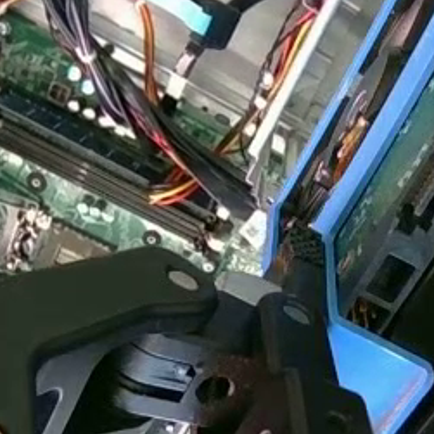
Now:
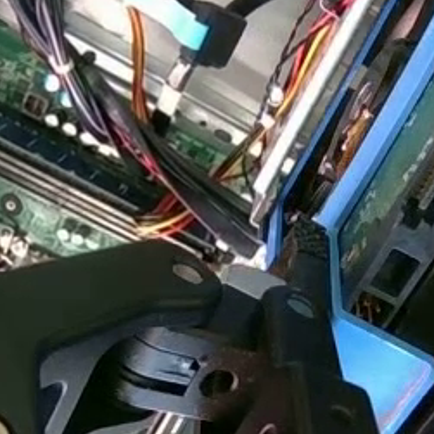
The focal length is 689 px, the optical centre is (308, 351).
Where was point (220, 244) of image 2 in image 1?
[221, 211]
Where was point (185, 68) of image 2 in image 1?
[190, 58]
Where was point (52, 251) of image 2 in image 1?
[72, 223]
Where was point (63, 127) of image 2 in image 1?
[83, 112]
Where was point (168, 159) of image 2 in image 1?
[176, 136]
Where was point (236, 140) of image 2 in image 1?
[233, 123]
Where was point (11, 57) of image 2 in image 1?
[38, 52]
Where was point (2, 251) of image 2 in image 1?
[28, 223]
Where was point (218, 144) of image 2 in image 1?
[218, 127]
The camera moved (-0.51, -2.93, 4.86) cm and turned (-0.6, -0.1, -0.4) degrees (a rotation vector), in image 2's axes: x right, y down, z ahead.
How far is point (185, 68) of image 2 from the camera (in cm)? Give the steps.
Same point in image 1: (190, 58)
Lens distortion: small
Corrected for the turn = (190, 58) rotated by (0.6, 0.1, 0.4) degrees = (193, 49)
Shift in y = 49 - 68 = -19 px
Pixels from centre = 49 - 351 = -302 px
Depth = (focal length · move down - pixels from centre · move ahead) / shift = (689 · (-2.93) - (-302) · 4.86) / (-19) = (-2018.77 - (-1467.72)) / (-19) = -551.05 / (-19) = 29.0 cm
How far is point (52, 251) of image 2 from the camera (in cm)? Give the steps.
Same point in image 1: (72, 223)
Lens distortion: small
Corrected for the turn = (72, 223) rotated by (0.6, 0.1, 0.4) degrees = (74, 214)
Shift in y = 214 - 251 = -37 px
Pixels from centre = 214 - 351 = -137 px
Depth = (focal length · move down - pixels from centre · move ahead) / shift = (689 · (-2.93) - (-137) · 4.86) / (-37) = (-2018.77 - (-665.82)) / (-37) = -1352.95 / (-37) = 36.6 cm
